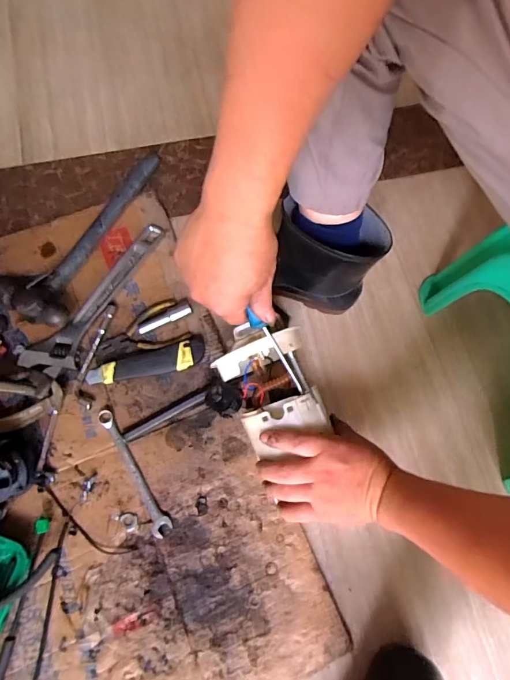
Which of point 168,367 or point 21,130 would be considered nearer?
point 168,367

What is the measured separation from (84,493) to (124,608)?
0.144 metres

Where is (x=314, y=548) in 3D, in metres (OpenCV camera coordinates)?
(0.076, 0.264, 0.527)

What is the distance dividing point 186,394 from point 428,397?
1.132 feet

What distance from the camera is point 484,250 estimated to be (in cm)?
52.9

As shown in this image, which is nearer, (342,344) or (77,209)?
(342,344)

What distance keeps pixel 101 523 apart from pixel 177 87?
0.749m

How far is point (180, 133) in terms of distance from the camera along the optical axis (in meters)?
0.746

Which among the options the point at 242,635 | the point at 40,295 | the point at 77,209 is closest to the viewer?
the point at 242,635

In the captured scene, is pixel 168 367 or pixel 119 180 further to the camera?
pixel 119 180

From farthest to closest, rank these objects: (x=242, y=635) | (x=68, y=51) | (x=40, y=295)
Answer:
(x=68, y=51) > (x=40, y=295) > (x=242, y=635)

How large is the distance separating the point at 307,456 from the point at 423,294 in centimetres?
34.9

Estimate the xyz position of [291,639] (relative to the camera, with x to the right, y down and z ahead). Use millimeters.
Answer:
(42, 352, 489)

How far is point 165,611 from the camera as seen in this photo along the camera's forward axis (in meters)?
0.497

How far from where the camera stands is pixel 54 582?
19.76 inches

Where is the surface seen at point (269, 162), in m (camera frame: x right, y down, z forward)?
(0.010, -0.122, 0.286)

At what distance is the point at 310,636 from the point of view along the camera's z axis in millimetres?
487

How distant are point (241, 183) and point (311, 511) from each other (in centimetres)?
33.1

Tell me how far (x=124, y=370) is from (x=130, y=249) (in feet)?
0.627

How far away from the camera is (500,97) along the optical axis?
278mm

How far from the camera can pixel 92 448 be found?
0.549m

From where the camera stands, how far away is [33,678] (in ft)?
1.553

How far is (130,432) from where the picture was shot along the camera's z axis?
0.546 m
